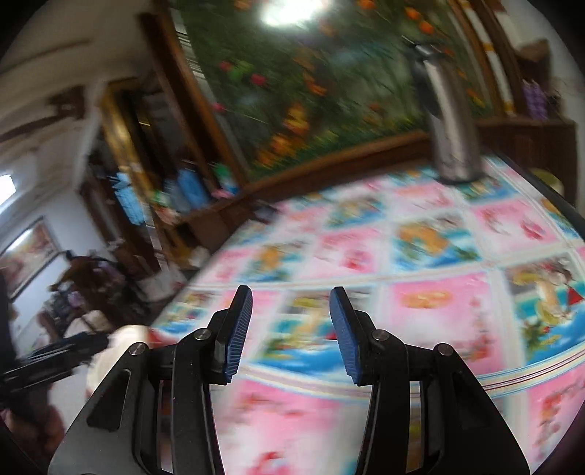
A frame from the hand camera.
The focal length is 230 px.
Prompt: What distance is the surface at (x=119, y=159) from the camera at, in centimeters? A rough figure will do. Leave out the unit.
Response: 185

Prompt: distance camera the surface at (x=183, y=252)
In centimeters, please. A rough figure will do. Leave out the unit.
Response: 216

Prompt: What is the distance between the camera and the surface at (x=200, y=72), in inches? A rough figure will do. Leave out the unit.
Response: 47

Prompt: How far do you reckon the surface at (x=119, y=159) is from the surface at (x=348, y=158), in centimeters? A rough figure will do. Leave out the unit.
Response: 236

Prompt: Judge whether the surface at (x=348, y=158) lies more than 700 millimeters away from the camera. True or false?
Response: True

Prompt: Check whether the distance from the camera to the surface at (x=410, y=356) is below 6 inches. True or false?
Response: True

